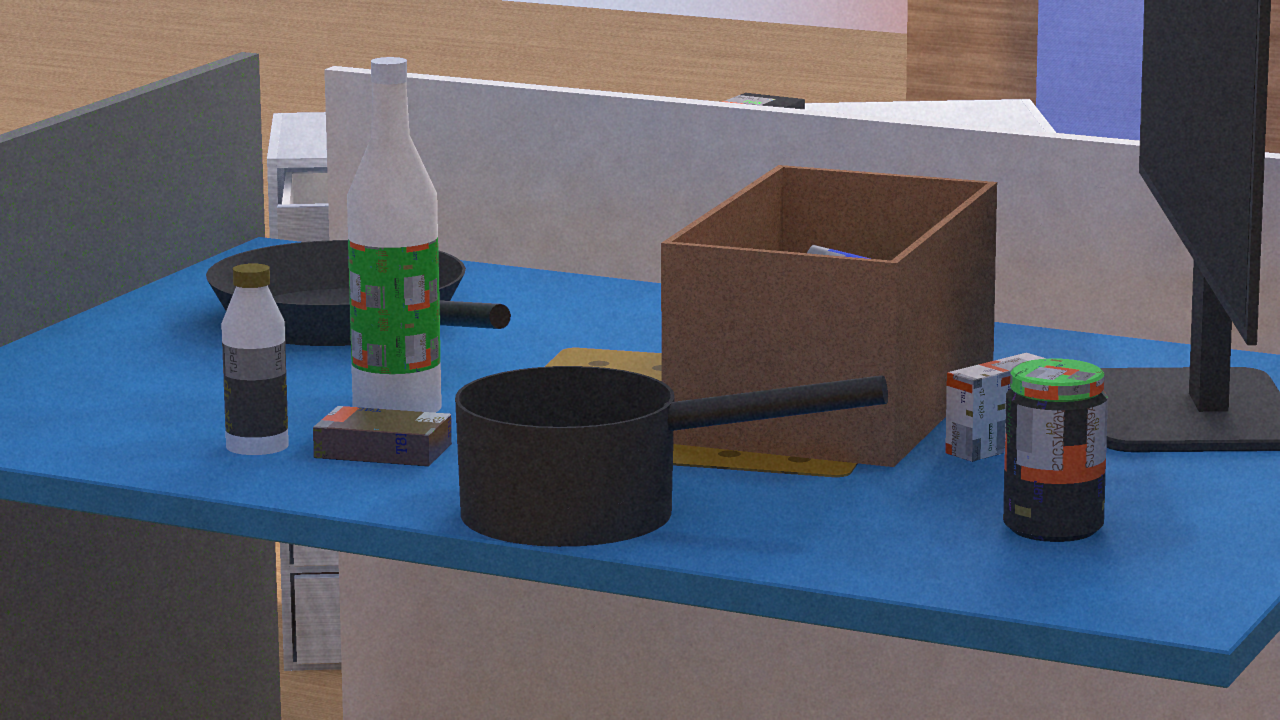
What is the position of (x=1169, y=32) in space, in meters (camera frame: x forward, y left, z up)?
(3.245, -0.455, 0.281)

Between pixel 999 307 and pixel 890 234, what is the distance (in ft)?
1.254

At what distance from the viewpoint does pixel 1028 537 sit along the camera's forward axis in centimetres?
287.9

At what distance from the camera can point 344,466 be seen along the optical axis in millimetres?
3067

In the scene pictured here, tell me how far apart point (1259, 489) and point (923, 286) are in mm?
319

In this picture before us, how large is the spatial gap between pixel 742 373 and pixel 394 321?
0.307 m

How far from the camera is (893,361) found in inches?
119.16

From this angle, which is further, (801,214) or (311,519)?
(801,214)

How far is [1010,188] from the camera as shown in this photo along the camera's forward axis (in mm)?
3633

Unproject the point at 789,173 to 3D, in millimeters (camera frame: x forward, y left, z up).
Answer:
(3333, -132, 165)

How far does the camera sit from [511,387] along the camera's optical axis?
2991mm

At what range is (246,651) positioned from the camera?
388.3cm

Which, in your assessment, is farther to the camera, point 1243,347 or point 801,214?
point 1243,347

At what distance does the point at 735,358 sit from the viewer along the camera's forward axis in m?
3.075

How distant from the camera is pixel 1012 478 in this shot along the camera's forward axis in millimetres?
2875

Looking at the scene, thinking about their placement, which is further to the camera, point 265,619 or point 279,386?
point 265,619

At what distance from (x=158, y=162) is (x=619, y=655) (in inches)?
29.28
